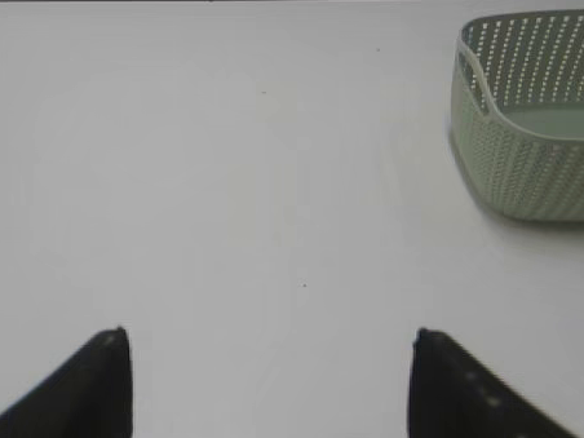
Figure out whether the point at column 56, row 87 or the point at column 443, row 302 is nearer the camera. point at column 443, row 302
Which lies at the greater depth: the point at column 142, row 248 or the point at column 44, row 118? point at column 44, row 118
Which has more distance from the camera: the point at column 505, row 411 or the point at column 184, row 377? point at column 184, row 377
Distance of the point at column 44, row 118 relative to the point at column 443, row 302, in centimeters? 36.3
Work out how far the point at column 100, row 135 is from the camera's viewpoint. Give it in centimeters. 53.1
